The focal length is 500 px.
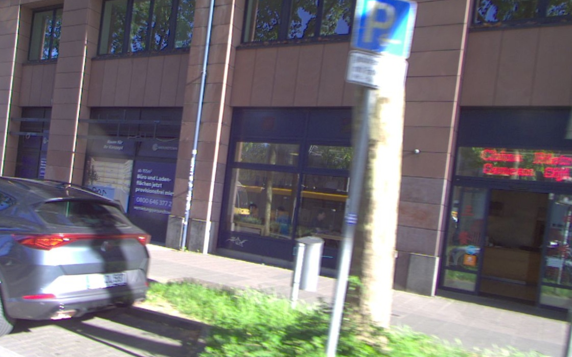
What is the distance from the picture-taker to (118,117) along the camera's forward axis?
15687 millimetres

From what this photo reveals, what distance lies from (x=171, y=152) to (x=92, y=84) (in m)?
3.95

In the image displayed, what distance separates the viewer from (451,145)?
10.8 metres

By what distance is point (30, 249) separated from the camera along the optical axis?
419 cm

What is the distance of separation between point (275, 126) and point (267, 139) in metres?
0.36

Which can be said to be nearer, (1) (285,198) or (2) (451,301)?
(2) (451,301)

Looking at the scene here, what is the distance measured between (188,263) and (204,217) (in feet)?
8.23

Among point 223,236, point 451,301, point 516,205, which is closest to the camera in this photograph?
point 451,301

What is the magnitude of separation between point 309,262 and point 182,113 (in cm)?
810

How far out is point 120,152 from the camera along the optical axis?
15569 millimetres

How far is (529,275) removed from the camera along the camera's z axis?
598 inches

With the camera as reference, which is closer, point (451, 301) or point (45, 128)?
point (451, 301)

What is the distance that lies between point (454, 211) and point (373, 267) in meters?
7.29

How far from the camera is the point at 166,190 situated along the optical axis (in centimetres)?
1453

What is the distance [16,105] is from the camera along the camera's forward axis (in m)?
17.6

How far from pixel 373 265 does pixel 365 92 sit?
1.40 meters

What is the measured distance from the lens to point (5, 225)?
14.3ft

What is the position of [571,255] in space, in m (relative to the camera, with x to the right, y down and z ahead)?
(5.25, 1.41, 10.18)

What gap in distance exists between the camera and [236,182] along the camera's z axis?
1504 centimetres

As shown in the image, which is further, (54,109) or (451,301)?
(54,109)

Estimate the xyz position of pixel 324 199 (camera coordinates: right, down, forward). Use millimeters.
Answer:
(1531, 850, 21239)

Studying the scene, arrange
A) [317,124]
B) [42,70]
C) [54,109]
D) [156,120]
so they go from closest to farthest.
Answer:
[317,124], [156,120], [54,109], [42,70]

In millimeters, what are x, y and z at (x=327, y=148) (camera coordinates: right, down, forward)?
(1105, -792, 14423)
